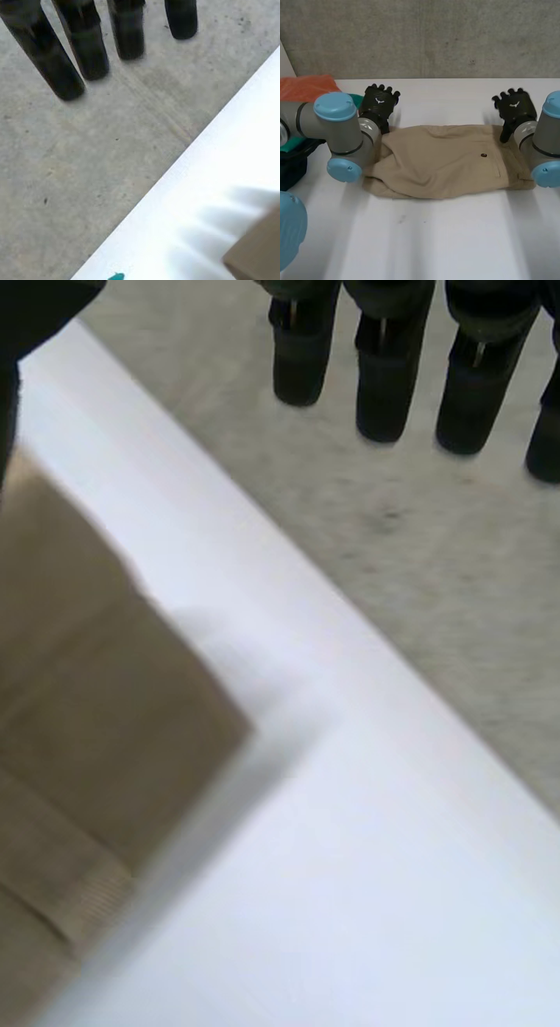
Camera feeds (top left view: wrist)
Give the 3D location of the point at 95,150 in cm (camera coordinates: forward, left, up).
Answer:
(51.4, 6.3, -1.6)

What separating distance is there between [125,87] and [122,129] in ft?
0.205

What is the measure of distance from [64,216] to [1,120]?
0.155 meters

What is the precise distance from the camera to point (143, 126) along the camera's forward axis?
20.87 inches

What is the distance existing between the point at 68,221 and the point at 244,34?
41.2cm

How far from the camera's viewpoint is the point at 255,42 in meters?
0.578

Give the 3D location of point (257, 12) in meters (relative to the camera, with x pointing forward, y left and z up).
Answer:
(0.581, -0.202, 0.219)

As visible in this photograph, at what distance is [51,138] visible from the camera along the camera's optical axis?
19.80 inches

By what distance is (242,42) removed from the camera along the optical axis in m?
0.573

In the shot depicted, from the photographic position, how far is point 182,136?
1.782ft

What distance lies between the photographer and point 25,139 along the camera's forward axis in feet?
1.629

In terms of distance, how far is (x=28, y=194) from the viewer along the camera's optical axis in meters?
0.493

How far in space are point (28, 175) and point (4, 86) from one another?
12.3 cm

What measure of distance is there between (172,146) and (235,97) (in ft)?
0.415

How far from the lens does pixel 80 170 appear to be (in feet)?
1.668

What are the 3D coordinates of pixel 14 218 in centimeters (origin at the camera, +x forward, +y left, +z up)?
(48.7, 16.9, -10.8)

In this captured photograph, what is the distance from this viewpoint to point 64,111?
1.668ft

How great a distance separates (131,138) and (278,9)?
0.350 metres
